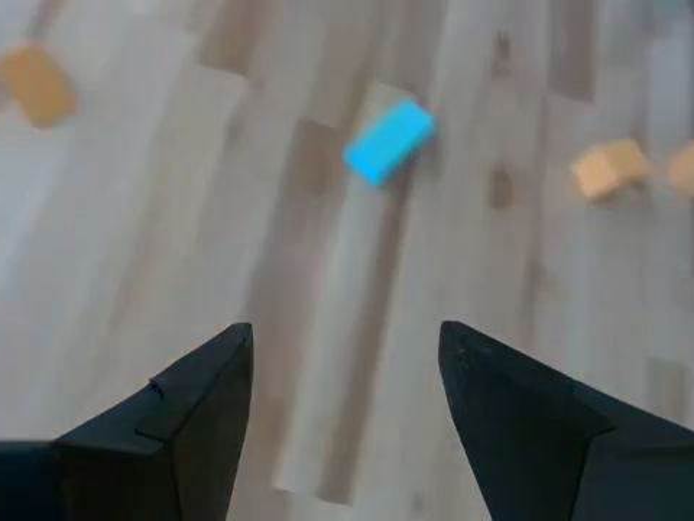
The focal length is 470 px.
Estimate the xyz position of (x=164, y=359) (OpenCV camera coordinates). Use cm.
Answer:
(-10.3, 5.5, 25.4)

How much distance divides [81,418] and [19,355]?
48 mm

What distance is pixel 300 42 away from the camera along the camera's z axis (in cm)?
33.9

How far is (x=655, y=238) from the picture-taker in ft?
1.189

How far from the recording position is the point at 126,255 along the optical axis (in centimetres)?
26.5

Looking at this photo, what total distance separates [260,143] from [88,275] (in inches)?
5.30

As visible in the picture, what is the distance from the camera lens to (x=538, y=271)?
0.330 m

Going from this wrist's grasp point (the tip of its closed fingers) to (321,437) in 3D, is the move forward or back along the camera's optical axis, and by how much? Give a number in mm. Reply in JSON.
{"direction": "forward", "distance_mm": 154}

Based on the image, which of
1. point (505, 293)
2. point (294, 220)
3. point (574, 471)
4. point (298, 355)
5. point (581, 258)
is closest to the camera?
point (574, 471)

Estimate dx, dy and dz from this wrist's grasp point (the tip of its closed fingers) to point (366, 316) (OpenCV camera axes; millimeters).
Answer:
(10, 14, 181)

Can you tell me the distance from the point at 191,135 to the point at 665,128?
1.226 ft

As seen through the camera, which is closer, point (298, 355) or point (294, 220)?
point (298, 355)

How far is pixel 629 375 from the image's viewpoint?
32.3 centimetres

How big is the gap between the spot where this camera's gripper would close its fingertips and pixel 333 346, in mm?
173

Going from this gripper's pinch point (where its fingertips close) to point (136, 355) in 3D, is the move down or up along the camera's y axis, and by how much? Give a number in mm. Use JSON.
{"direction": "down", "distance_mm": 33}

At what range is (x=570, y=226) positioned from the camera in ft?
1.140

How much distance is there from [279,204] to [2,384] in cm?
18.4

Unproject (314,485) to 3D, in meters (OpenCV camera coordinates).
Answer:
(-0.018, 0.124, 0.255)

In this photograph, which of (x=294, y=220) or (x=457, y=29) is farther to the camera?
(x=457, y=29)

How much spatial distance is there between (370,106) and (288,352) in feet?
0.601

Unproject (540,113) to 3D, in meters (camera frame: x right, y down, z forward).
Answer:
(0.147, -0.113, 0.372)

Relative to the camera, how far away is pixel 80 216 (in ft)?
0.868

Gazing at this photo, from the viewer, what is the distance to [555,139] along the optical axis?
0.369 meters

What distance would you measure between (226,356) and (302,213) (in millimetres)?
222

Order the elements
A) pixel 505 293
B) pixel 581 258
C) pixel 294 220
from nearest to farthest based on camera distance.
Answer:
pixel 294 220
pixel 505 293
pixel 581 258

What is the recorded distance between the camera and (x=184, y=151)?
11.51 inches

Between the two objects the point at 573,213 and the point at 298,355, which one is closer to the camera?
the point at 298,355
